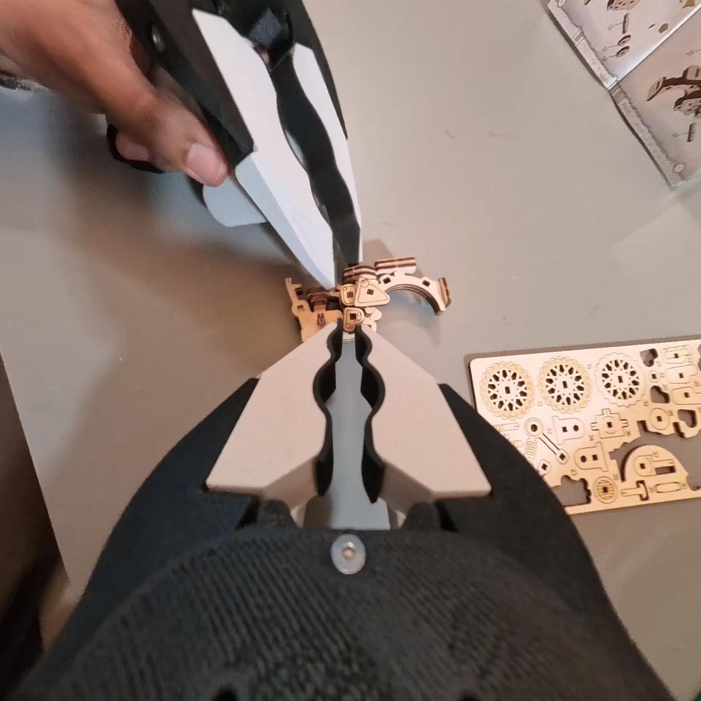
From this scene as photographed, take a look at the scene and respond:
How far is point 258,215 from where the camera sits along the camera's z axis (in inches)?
5.28

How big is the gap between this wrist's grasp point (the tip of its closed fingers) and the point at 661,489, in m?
0.203

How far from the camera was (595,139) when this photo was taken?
8.47 inches

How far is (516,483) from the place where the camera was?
2.56 inches

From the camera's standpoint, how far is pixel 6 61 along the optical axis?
120 millimetres

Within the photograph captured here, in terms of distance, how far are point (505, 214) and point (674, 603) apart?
244 millimetres

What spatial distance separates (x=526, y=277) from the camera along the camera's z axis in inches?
7.52

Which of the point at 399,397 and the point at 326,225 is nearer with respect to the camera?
the point at 399,397

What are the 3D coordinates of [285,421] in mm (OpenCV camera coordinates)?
(-18, 19, 80)

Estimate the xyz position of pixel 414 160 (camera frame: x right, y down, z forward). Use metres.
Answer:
(0.044, -0.129, 0.201)

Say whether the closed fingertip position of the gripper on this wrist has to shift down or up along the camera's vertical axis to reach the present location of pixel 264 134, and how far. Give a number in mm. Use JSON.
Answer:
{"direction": "up", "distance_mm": 67}

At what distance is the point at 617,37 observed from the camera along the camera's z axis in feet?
0.690

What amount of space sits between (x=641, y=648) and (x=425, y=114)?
344 millimetres

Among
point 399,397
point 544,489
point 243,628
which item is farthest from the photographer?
point 399,397

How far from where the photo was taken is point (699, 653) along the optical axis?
0.157 m

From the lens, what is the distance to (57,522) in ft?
0.479

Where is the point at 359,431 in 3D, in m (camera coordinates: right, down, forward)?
(0.005, 0.046, 0.166)

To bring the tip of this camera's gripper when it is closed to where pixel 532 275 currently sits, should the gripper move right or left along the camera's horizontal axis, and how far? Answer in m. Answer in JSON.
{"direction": "right", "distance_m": 0.118}

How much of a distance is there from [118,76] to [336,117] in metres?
0.089

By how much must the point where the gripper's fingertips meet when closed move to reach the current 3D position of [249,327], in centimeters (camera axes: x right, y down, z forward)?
(-5.9, 0.1, 1.9)

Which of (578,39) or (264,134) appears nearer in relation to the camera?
(264,134)

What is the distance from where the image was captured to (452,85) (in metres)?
0.214

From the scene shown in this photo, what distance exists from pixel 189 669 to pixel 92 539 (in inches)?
6.31

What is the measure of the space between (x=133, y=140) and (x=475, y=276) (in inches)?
7.64

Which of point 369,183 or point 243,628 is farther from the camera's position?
point 369,183

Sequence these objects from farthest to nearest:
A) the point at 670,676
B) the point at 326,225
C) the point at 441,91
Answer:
the point at 441,91
the point at 670,676
the point at 326,225

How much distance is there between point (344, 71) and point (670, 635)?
0.396m
